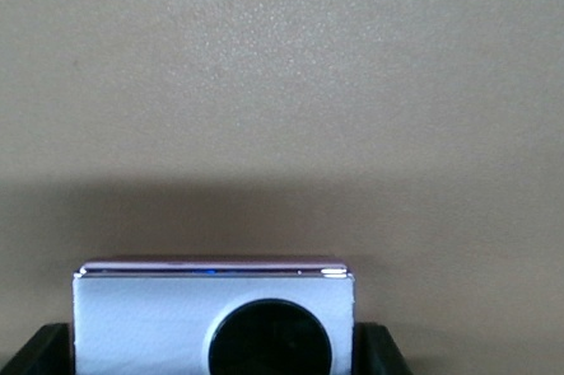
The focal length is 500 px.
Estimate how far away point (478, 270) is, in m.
0.14
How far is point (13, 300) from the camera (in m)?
0.14
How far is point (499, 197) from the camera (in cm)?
14.3
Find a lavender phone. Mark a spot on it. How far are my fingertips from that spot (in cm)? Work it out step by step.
Where the fingertips would meet: pixel (216, 335), depth ≈ 16.4 cm
Lavender phone: pixel (214, 347), depth ≈ 12.7 cm
Ahead = object depth - fingertip depth = 12.7 - 16.4 = -3.7 cm
Right of the fingertips ≈ 0.2 cm
Down from the fingertips ≈ -1.1 cm
Distance = sqrt(ahead^2 + right^2 + down^2) = sqrt((-3.7)^2 + 0.2^2 + (-1.1)^2) = 3.9 cm
